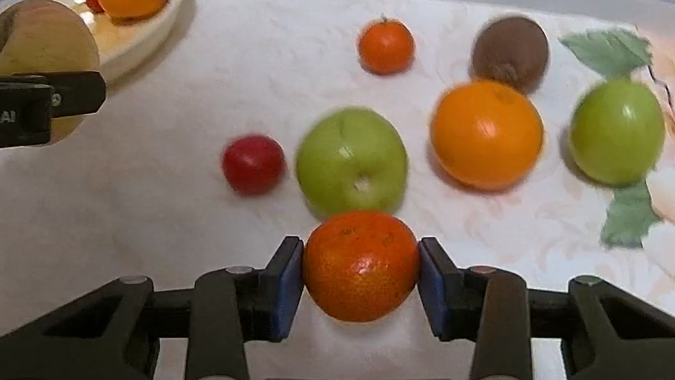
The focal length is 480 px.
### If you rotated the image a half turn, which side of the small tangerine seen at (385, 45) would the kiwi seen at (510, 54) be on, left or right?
left

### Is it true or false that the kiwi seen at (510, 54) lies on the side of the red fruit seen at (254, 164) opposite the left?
true

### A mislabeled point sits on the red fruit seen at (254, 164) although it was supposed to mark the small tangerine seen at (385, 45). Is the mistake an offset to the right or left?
left

